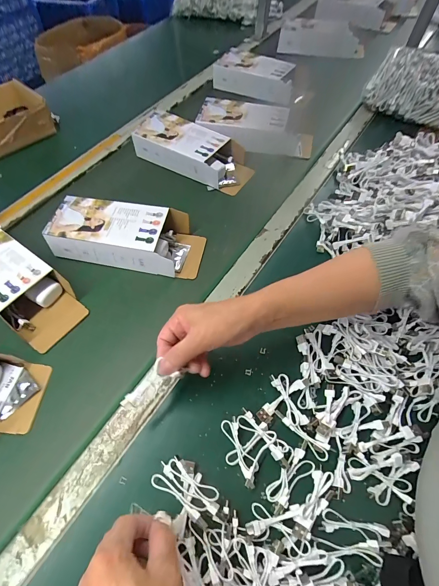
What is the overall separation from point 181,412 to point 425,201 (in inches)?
17.85

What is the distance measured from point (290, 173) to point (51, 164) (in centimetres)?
59.2

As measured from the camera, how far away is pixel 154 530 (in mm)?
205

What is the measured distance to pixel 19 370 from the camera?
1.178 feet

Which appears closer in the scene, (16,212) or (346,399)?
(346,399)

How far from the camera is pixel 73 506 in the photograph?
0.275 metres

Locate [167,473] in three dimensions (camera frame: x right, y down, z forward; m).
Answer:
(-0.061, 0.207, 0.291)

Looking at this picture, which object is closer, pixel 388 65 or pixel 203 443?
pixel 203 443

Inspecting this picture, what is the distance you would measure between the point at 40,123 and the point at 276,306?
0.716 meters

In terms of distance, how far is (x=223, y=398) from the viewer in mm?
354

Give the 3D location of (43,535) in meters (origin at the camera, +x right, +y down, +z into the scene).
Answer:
(-0.192, 0.264, 0.256)

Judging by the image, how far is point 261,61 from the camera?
794mm

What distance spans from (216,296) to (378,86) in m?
0.630

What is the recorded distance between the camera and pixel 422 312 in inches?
13.37

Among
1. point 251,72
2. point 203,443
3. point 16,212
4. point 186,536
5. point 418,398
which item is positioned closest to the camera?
point 186,536

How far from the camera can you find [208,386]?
1.185 feet

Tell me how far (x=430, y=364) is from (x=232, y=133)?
55.6 cm

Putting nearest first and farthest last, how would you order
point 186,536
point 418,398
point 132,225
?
point 186,536, point 418,398, point 132,225

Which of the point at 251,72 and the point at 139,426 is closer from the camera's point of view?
the point at 139,426

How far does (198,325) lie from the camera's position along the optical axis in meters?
0.293

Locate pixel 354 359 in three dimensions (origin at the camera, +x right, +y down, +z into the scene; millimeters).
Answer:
(178, 95, 388)

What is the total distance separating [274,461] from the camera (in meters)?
0.308

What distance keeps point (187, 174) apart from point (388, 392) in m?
0.527
